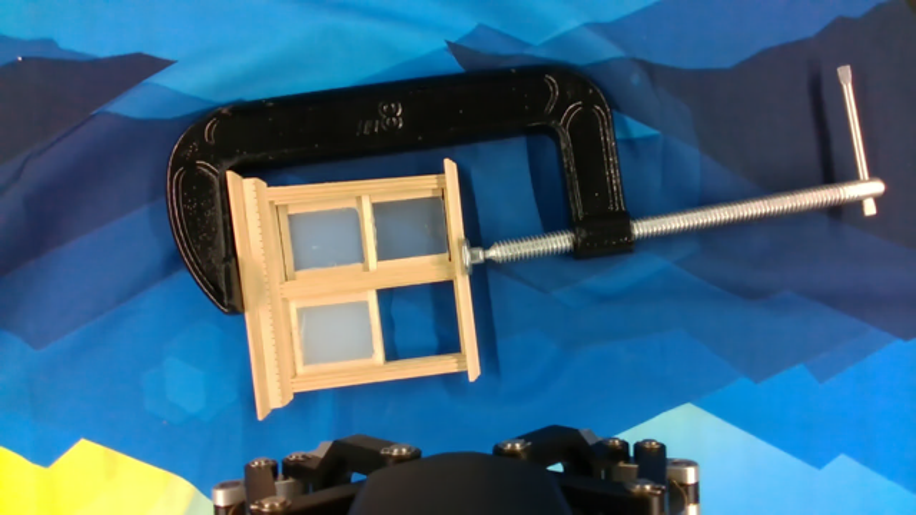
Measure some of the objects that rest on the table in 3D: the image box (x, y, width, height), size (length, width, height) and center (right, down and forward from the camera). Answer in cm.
1. wooden miniature window frame: [228, 159, 253, 260]; [15.2, 15.0, 2.4]; [-6.8, 1.7, 43.4] cm
2. black C-clamp: [167, 67, 466, 246]; [29.5, 13.3, 3.3]; [-4.1, -5.1, 42.9] cm

